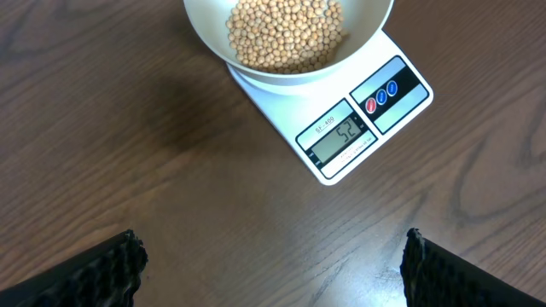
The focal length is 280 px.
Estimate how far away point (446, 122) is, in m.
0.304
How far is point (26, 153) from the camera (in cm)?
31.1
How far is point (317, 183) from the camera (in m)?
0.299
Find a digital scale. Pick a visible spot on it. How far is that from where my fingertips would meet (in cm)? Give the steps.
Where the fingertips would meet: at (272, 251), depth ≈ 9.5 cm
Digital scale: at (336, 115), depth ≈ 28.6 cm
Forward = object depth − fingertip depth = 28.6 − 9.5 = 19.1 cm
Right of the fingertips ≈ 6.4 cm
Down from the fingertips ≈ -7.3 cm
Distance = √(forward² + right² + down²) = √(19.1² + 6.4² + (-7.3)²) = 21.4 cm
